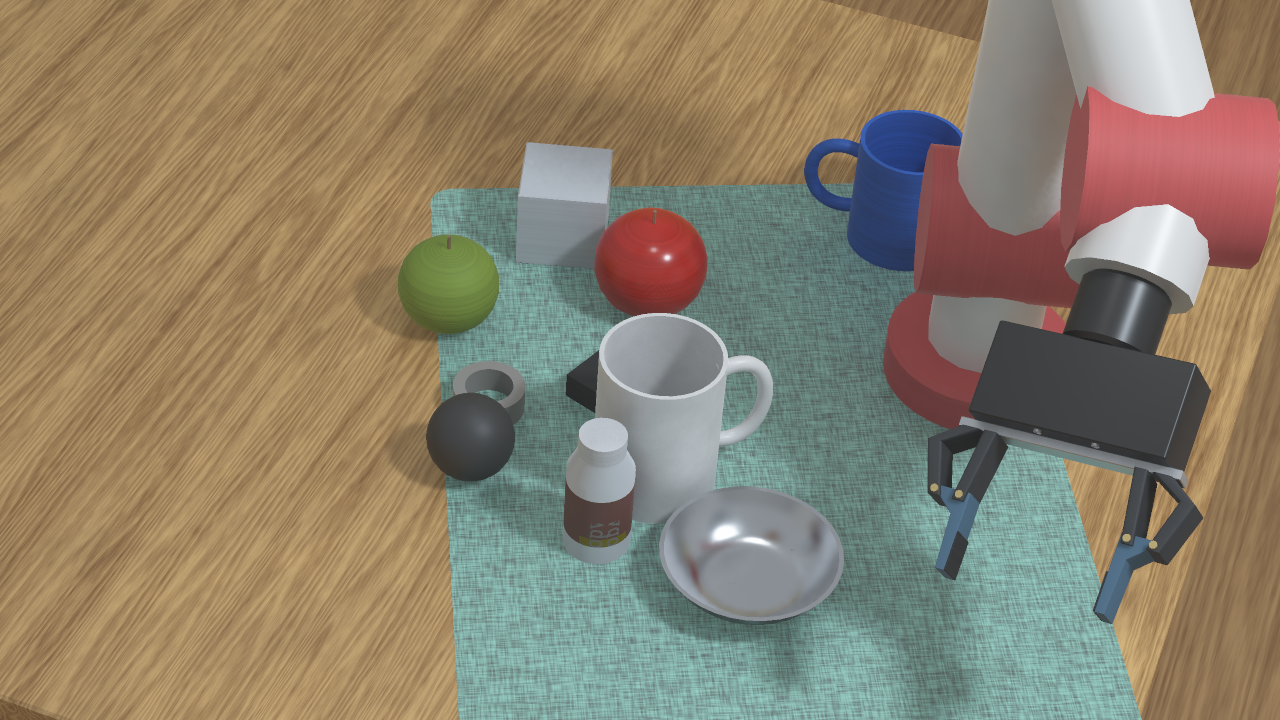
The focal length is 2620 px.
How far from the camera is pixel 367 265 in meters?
1.839

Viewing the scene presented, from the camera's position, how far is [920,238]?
171.1 centimetres

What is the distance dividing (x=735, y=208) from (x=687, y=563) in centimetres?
36.8

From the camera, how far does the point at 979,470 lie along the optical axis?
145.8cm

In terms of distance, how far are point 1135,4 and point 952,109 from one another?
56.8 cm

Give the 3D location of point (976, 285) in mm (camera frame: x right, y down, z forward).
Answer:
(215, -48, 1678)

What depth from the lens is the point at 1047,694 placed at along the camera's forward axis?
62.19 inches

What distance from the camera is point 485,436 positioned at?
1.649m

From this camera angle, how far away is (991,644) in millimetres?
1607

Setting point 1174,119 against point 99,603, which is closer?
point 1174,119

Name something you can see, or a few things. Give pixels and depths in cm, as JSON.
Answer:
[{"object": "mug", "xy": [884, 182], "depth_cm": 182.2}, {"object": "cube", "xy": [562, 204], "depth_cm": 181.1}]

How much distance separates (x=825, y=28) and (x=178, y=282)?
1.903 feet

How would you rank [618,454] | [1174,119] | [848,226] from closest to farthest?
1. [1174,119]
2. [618,454]
3. [848,226]

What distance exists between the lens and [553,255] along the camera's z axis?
184.2cm

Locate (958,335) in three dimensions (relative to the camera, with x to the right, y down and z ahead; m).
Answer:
(0.210, -0.016, 1.727)

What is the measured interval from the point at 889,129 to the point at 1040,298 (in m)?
0.238

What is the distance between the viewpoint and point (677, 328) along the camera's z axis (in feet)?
5.437

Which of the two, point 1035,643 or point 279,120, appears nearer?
point 1035,643
